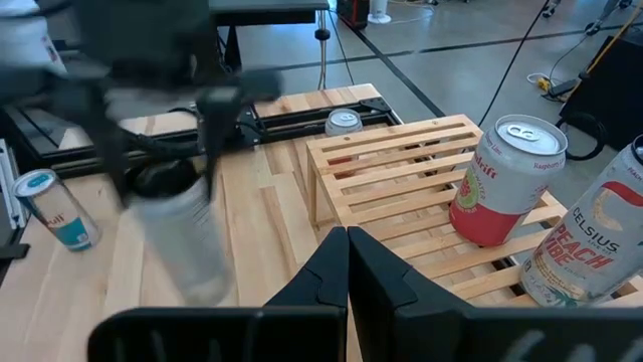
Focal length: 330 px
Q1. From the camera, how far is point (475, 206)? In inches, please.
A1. 11.9 inches

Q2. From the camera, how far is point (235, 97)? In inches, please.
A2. 9.2 inches

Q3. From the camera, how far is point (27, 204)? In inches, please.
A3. 17.2 inches

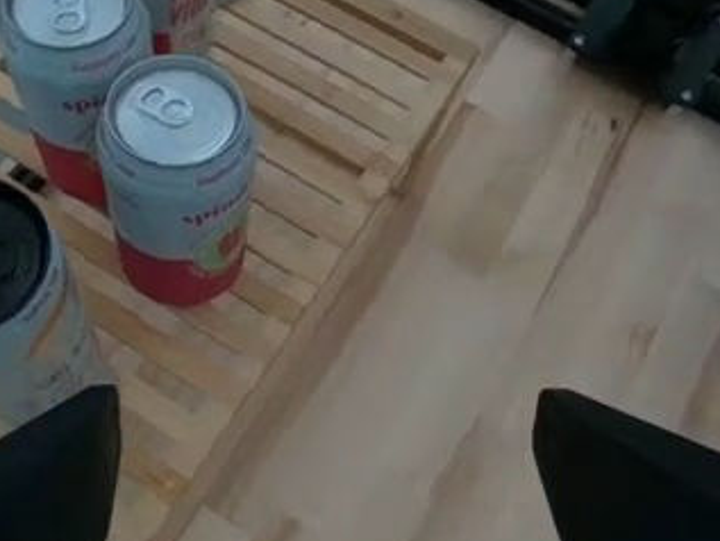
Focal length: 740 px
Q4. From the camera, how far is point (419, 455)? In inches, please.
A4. 21.0 inches

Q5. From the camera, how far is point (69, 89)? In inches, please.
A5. 11.9 inches

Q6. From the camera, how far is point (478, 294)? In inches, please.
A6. 23.7 inches

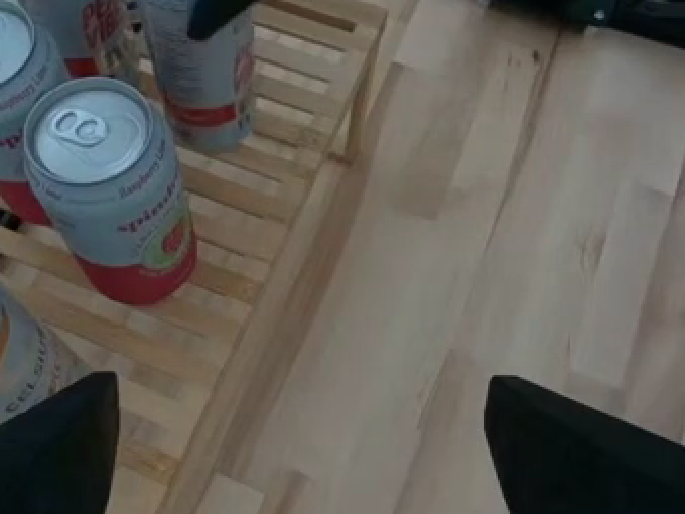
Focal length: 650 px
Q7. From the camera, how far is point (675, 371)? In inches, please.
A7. 21.6 inches

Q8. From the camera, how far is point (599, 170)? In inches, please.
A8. 24.5 inches

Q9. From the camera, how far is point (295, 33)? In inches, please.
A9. 17.6 inches

